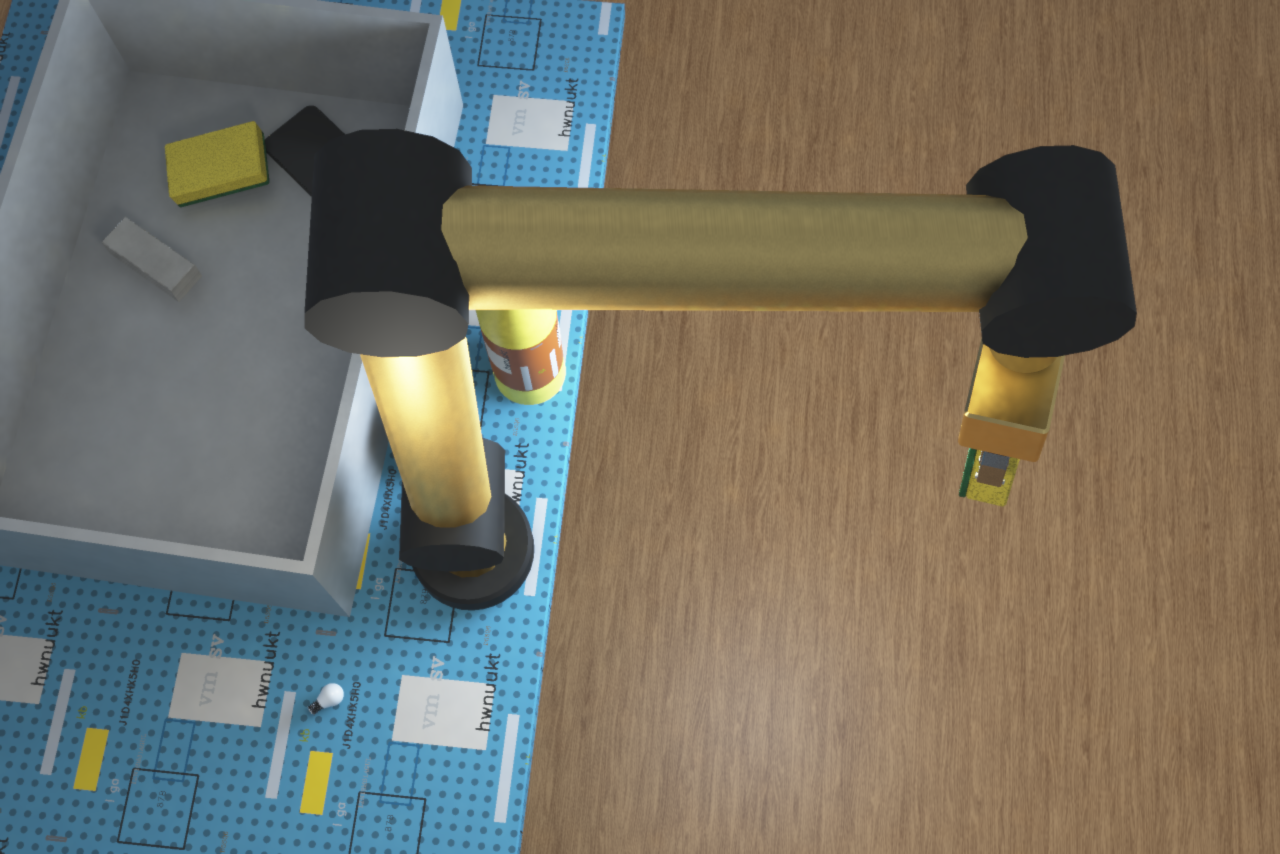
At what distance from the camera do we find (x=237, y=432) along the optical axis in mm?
1560

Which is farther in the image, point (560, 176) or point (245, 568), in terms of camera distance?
point (560, 176)

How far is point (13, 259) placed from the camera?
1.50 m

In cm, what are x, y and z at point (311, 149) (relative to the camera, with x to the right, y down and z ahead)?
(-36.8, -31.1, 166.6)

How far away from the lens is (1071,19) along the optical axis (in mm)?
2787

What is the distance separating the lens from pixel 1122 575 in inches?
95.33

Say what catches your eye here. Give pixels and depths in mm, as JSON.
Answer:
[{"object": "sponge", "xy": [216, 164], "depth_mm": 1629}]

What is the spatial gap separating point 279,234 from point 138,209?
0.535 ft

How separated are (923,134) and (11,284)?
1.71 m

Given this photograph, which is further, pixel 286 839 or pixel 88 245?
pixel 88 245

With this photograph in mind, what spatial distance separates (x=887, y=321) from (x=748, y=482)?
38.4 centimetres

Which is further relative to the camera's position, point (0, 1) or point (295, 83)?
point (0, 1)

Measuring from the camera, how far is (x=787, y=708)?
2.35 m

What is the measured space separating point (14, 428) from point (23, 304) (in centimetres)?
13.1

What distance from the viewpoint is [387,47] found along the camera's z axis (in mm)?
1587

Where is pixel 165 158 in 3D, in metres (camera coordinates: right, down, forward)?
(-0.534, -0.302, 1.673)

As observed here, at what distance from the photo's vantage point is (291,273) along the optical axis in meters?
1.62

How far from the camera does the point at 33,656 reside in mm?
1484
